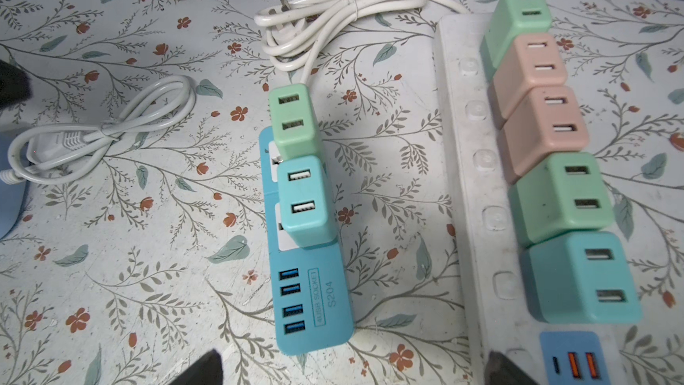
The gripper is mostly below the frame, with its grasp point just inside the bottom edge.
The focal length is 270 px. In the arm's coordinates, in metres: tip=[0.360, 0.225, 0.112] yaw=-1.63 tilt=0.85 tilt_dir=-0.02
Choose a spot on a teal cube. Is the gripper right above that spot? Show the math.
Teal cube: pixel (305, 204)
Going straight down, the gripper lands at: (357, 347)
Error right in the picture: about -0.026 m
Error up in the picture: about 0.071 m
Picture right, in the arm's axes = (cos(yaw), sin(yaw)) = (cos(-1.63), sin(-1.63)) = (-0.059, -0.998)
Picture up, in the arm's axes = (-sin(yaw), cos(yaw)) = (0.998, -0.059)
Move = error right * picture right + error up * picture up = -0.026 * (-0.059, -0.998) + 0.071 * (0.998, -0.059) = (0.072, 0.022) m
Target = tip + move = (0.360, 0.225) + (0.072, 0.022) = (0.432, 0.247) m
Length of the move = sqrt(0.072^2 + 0.022^2) = 0.075 m
Lined up (within 0.02 m)? 0.075 >= 0.02, so no
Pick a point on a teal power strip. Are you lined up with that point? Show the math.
Teal power strip: pixel (313, 304)
Going straight down, the gripper lands at: (357, 347)
Error right in the picture: about -0.028 m
Error up in the picture: about 0.025 m
Picture right, in the arm's axes = (cos(yaw), sin(yaw)) = (cos(-1.63), sin(-1.63)) = (-0.059, -0.998)
Picture up, in the arm's axes = (-sin(yaw), cos(yaw)) = (0.998, -0.059)
Move = error right * picture right + error up * picture up = -0.028 * (-0.059, -0.998) + 0.025 * (0.998, -0.059) = (0.027, 0.026) m
Target = tip + move = (0.360, 0.225) + (0.027, 0.026) = (0.387, 0.251) m
Length of the move = sqrt(0.027^2 + 0.026^2) = 0.037 m
Lined up (within 0.02 m)? 0.037 >= 0.02, so no
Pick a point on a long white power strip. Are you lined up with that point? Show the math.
Long white power strip: pixel (473, 148)
Going straight down, the gripper lands at: (357, 347)
Error right in the picture: about 0.089 m
Error up in the picture: about 0.128 m
Picture right, in the arm's axes = (cos(yaw), sin(yaw)) = (cos(-1.63), sin(-1.63)) = (-0.059, -0.998)
Picture up, in the arm's axes = (-sin(yaw), cos(yaw)) = (0.998, -0.059)
Move = error right * picture right + error up * picture up = 0.089 * (-0.059, -0.998) + 0.128 * (0.998, -0.059) = (0.122, -0.096) m
Target = tip + move = (0.360, 0.225) + (0.122, -0.096) = (0.482, 0.129) m
Length of the move = sqrt(0.122^2 + (-0.096)^2) = 0.155 m
Lined up (within 0.02 m)? 0.155 >= 0.02, so no
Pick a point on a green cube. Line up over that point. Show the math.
Green cube: pixel (293, 121)
Going straight down, the gripper lands at: (357, 347)
Error right in the picture: about -0.035 m
Error up in the picture: about 0.120 m
Picture right, in the arm's axes = (cos(yaw), sin(yaw)) = (cos(-1.63), sin(-1.63)) = (-0.059, -0.998)
Picture up, in the arm's axes = (-sin(yaw), cos(yaw)) = (0.998, -0.059)
Move = error right * picture right + error up * picture up = -0.035 * (-0.059, -0.998) + 0.120 * (0.998, -0.059) = (0.122, 0.028) m
Target = tip + move = (0.360, 0.225) + (0.122, 0.028) = (0.482, 0.253) m
Length of the move = sqrt(0.122^2 + 0.028^2) = 0.125 m
Already lined up (within 0.02 m)? 0.125 >= 0.02, so no
